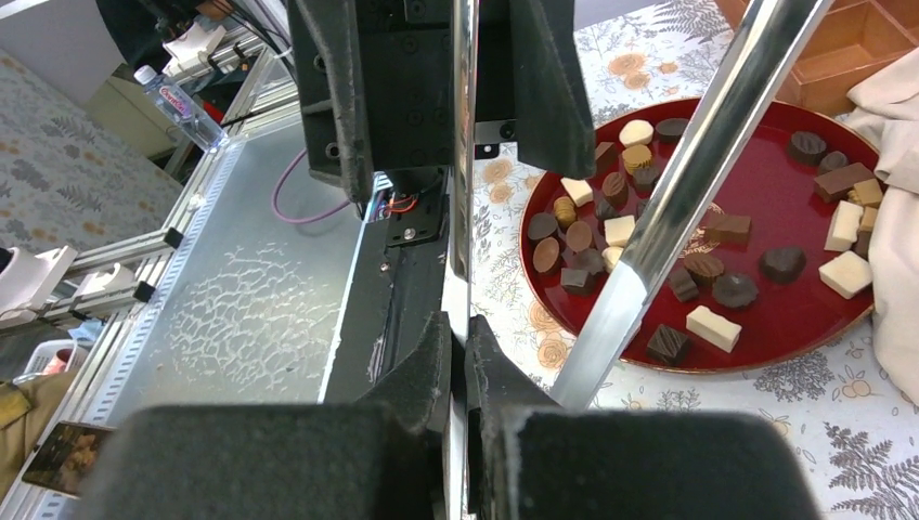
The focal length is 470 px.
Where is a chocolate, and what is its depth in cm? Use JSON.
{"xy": [782, 260], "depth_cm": 35.9}
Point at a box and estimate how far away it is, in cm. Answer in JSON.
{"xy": [866, 35], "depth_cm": 45.4}
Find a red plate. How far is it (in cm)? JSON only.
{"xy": [799, 314], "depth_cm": 34.6}
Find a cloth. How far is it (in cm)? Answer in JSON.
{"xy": [891, 257], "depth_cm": 30.6}
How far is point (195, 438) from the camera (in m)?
0.033
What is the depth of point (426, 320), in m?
0.485
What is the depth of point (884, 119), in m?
0.387
